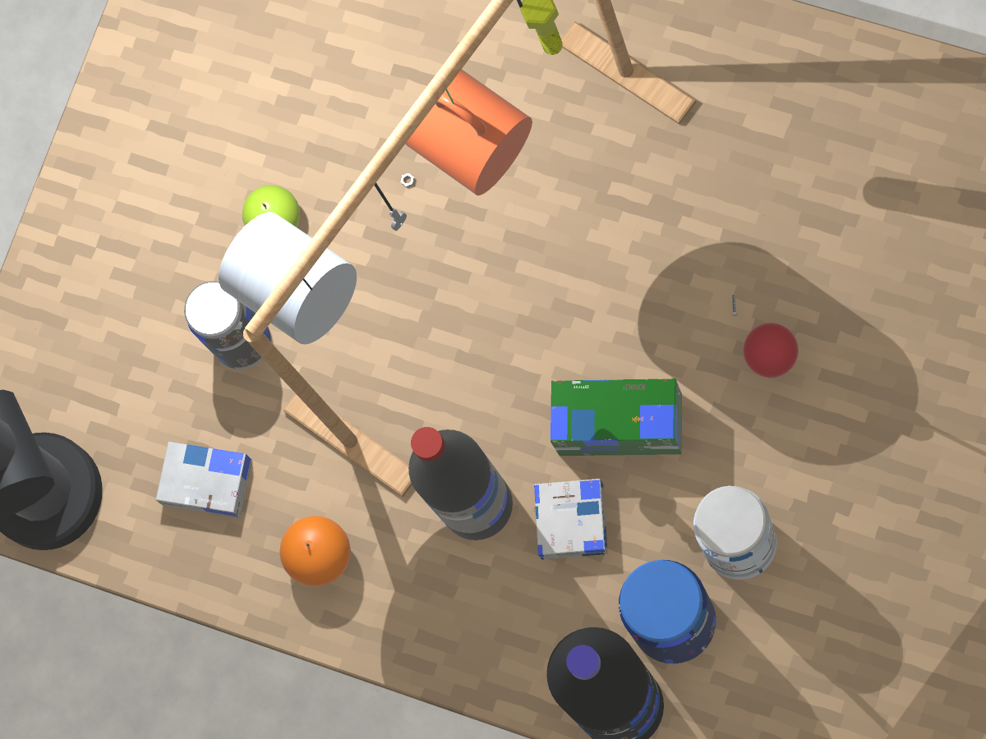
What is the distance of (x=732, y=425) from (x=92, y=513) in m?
0.678

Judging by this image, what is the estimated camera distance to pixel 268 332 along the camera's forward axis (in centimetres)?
328.2

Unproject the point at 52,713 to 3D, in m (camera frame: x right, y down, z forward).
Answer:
(-0.566, 0.443, 3.990)

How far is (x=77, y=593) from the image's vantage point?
4023 millimetres

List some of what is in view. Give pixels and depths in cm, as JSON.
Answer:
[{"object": "mug", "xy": [269, 263], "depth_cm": 289.1}, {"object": "box", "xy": [570, 519], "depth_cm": 317.3}]

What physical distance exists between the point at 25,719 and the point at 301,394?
45.35 inches

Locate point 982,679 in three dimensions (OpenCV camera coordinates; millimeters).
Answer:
(489, 310, 3098)

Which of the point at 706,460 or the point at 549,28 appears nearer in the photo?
the point at 549,28

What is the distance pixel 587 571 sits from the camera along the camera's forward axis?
3185mm

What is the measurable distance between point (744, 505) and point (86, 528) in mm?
713

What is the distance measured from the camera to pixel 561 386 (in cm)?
316.3

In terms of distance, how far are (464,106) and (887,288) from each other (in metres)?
0.538

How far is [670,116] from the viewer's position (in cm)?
327.7

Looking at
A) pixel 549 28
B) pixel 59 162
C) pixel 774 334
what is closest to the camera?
pixel 549 28

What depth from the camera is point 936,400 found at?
3.172 m

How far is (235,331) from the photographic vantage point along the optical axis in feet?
10.422

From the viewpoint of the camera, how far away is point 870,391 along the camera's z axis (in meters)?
3.185

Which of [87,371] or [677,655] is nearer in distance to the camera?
[677,655]
